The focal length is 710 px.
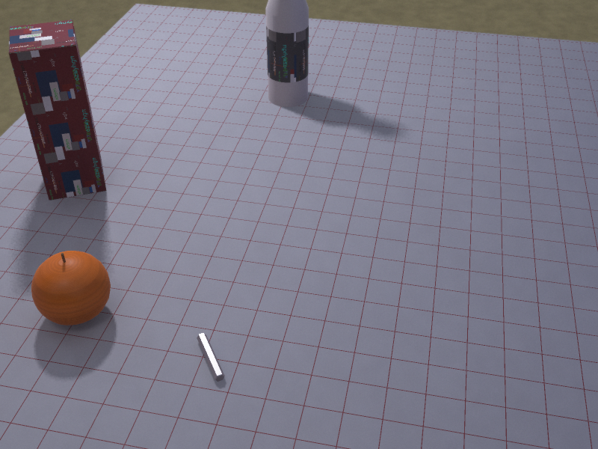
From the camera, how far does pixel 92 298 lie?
0.672m

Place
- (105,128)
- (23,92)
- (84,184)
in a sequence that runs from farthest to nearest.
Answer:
(105,128)
(84,184)
(23,92)

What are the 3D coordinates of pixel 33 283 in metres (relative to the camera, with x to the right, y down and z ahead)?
(-0.254, 0.057, 0.675)

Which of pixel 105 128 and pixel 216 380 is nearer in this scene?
pixel 216 380

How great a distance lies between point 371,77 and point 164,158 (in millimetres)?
374

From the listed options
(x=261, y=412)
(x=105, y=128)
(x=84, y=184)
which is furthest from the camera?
(x=105, y=128)

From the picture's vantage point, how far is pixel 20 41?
2.508 feet

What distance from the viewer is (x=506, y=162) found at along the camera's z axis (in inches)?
36.62

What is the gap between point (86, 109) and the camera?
2.646 ft

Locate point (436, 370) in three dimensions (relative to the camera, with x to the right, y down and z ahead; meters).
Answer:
(0.129, 0.136, 0.659)

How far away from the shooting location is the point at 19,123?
1008 mm

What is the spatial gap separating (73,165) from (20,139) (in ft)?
0.587

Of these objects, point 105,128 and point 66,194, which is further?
point 105,128

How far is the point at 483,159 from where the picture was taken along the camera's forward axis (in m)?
0.937

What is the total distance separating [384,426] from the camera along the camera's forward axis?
0.611 metres

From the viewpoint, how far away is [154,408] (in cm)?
62.5

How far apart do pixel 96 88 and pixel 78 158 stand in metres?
0.285

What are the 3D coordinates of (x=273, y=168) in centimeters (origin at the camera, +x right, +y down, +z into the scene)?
(-3.3, -7.4, 92.0)

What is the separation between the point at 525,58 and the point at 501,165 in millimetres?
336

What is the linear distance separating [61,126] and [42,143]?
1.24 inches

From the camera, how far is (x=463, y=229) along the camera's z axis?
0.822m

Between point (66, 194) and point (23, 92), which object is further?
point (66, 194)
